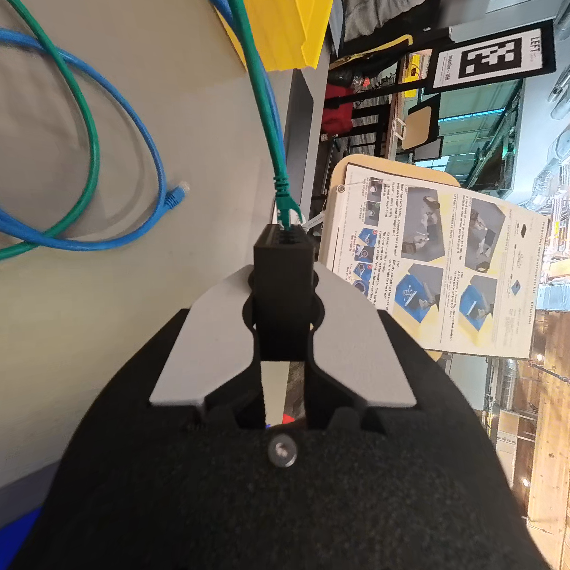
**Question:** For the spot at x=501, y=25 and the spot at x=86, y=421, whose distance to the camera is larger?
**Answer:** The spot at x=501, y=25.

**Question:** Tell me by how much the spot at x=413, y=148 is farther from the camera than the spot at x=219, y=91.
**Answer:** Approximately 2.01m.

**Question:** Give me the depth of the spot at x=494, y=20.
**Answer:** Approximately 4.11m.

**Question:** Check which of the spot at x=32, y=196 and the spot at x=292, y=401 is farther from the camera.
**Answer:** The spot at x=292, y=401.

